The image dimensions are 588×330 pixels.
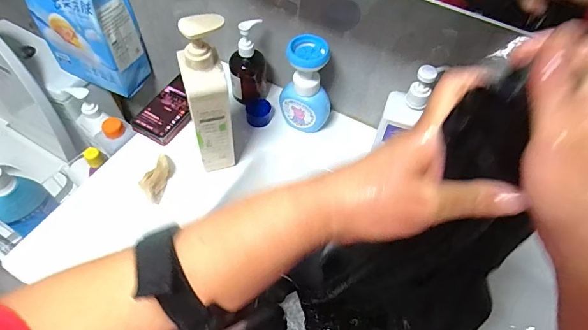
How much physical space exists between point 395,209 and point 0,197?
2.595ft

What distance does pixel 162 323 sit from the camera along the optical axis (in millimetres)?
224

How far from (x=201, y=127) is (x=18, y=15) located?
110.3cm

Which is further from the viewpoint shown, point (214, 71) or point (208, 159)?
point (208, 159)

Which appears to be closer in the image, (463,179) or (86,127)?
(463,179)

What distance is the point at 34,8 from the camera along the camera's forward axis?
801mm

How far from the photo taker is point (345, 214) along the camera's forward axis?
228mm

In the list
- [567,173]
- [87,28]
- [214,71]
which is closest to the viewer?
[567,173]

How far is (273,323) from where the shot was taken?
23.64 inches

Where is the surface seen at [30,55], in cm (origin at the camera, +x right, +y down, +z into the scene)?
(-69.4, -28.8, 101.1)

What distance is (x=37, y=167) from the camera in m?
1.19

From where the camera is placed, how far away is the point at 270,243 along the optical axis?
22.9cm

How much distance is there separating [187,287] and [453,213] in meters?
0.16

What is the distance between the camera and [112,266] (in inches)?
8.93

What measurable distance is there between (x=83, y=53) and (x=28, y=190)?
12.63 inches

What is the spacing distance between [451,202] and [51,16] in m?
0.89

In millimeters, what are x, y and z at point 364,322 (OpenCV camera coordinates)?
(110, 247, 600)

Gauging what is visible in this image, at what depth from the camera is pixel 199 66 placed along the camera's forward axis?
1.643 ft

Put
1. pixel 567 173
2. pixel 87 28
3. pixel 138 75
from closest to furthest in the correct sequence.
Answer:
1. pixel 567 173
2. pixel 87 28
3. pixel 138 75

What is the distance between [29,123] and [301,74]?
101.8cm

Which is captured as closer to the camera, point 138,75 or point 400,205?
point 400,205

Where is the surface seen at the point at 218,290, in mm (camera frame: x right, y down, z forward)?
(-45, 74, 226)

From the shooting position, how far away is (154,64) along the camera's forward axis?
0.92 meters
